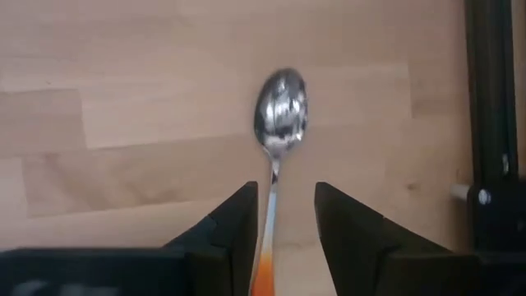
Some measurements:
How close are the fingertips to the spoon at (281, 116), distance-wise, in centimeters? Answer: 9.5
